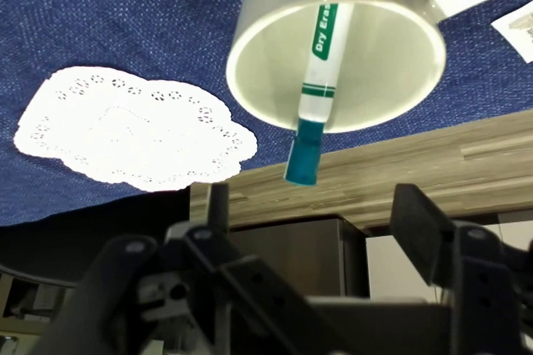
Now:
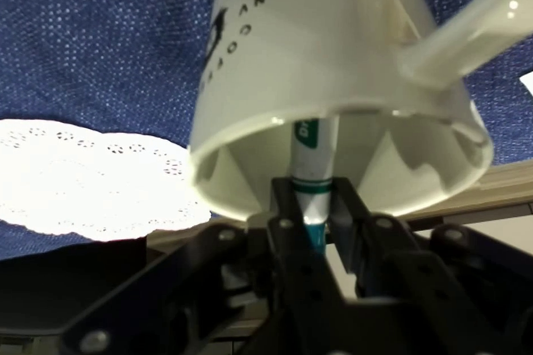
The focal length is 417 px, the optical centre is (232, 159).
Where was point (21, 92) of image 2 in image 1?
[86, 43]
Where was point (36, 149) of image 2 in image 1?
[96, 96]
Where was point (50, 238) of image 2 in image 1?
[105, 187]
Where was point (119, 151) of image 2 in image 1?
[160, 98]
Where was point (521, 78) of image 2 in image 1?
[493, 24]
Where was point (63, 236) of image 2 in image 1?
[116, 186]
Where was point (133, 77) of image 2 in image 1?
[170, 28]
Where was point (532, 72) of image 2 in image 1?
[502, 17]
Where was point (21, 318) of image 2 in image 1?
[79, 273]
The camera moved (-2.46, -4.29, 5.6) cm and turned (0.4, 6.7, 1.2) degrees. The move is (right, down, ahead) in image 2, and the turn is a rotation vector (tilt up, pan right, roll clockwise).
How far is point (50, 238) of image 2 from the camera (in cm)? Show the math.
In image 1: (105, 187)
Lens distortion: small
Corrected for the turn = (105, 187) rotated by (-0.4, -6.7, -1.2) degrees = (50, 195)
Parallax in y = 195 - 238 = -43 px
Pixels from centre = 195 - 159 = 36 px
Depth = (focal length * move down - pixels from centre * move ahead) / parallax = (417 * (-4.29) - 36 * 5.6) / (-43) = (-1788.93 - 201.6) / (-43) = -1990.53 / (-43) = 46.3 cm
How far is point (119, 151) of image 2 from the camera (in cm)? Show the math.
In image 1: (160, 98)
Lens distortion: small
Corrected for the turn = (160, 98) rotated by (-0.4, -6.7, -1.2) degrees = (107, 101)
Parallax in y = 101 - 151 = -50 px
Pixels from centre = 101 - 159 = -58 px
Depth = (focal length * move down - pixels from centre * move ahead) / parallax = (417 * (-4.29) - (-58) * 5.6) / (-50) = (-1788.93 - (-324.8)) / (-50) = -1464.13 / (-50) = 29.3 cm
